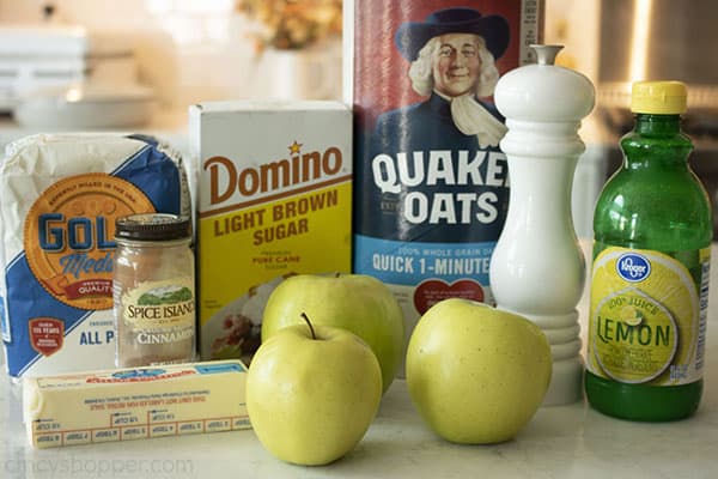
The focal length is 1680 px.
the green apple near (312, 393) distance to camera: 0.874 metres.
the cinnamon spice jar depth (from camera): 0.959 metres.
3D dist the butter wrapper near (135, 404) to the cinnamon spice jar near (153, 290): 0.071 metres.
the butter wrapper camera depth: 0.924 metres.
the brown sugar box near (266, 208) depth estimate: 1.046 metres.
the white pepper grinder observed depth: 0.983 metres.
